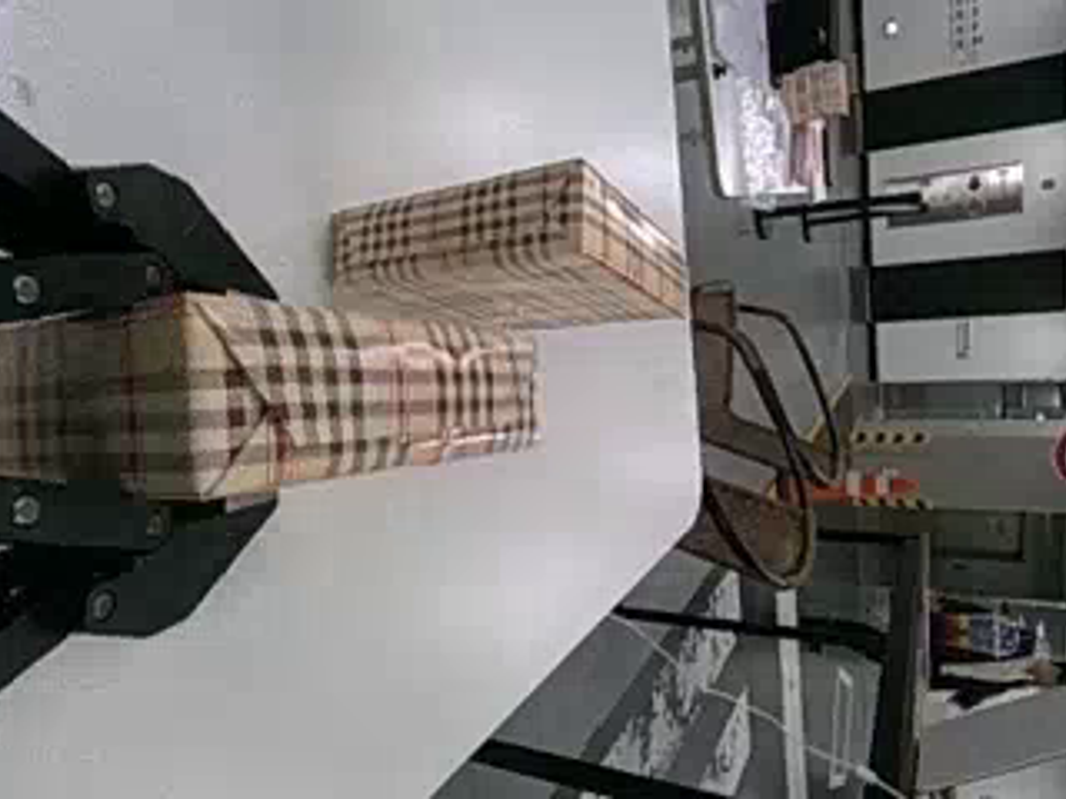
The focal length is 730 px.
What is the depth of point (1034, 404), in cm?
884.2
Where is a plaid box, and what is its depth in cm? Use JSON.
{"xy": [528, 248], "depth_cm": 22.7}
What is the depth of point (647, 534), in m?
0.551
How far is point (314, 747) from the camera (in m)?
0.268
